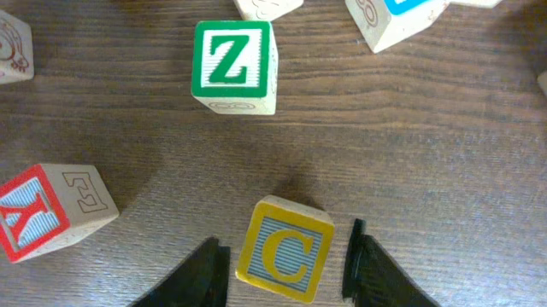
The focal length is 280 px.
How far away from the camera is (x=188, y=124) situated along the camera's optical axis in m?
0.138

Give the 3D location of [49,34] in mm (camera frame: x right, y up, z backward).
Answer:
(-121, 65, -150)

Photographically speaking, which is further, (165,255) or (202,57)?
(165,255)

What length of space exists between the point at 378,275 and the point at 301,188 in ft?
0.208

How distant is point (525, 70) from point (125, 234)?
20.2cm

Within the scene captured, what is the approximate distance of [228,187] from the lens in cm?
13.3

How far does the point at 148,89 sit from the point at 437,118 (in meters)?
0.140

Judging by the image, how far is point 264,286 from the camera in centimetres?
9.9

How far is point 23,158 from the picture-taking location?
14.6 cm

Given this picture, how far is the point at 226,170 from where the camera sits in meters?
0.134

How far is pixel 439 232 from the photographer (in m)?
0.122

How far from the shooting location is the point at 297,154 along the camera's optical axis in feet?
0.429

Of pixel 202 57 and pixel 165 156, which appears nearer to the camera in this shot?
pixel 202 57

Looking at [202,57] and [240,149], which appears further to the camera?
[240,149]

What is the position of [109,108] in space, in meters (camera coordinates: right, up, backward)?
(-0.084, 0.023, -0.143)

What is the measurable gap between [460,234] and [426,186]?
0.98 inches

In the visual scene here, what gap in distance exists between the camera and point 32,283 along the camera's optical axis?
0.141 metres

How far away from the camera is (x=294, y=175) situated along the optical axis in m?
0.130

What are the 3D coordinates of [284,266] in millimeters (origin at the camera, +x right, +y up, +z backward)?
(5, -41, -98)

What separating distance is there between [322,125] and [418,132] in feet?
0.142

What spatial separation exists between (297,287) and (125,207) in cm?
9.4
